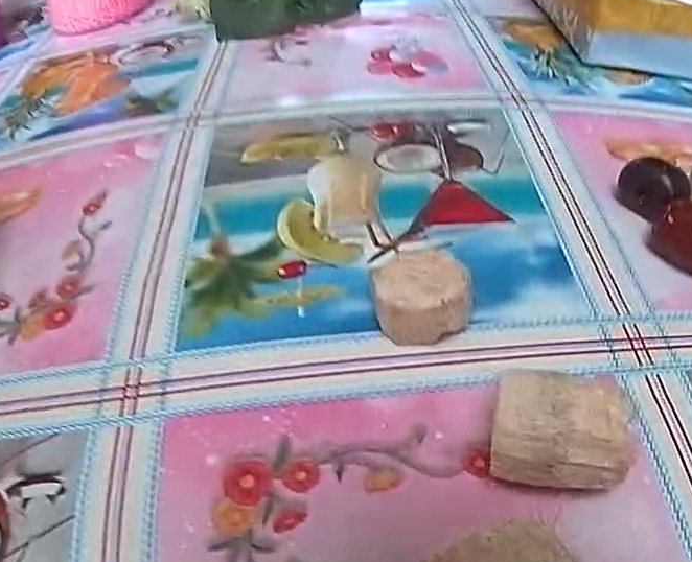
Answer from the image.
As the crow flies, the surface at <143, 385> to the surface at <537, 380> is 10.6 cm.
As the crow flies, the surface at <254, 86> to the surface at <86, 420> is 19.7 cm.
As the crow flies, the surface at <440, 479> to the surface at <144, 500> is 7.3 cm.
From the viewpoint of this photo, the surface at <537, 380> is 13.7 cm away.
